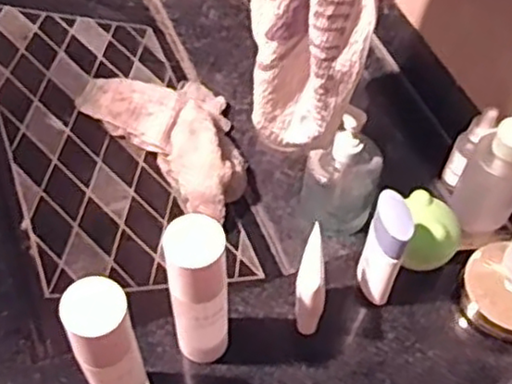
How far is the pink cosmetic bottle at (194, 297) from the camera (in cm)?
51.0
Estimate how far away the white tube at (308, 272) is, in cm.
55.6
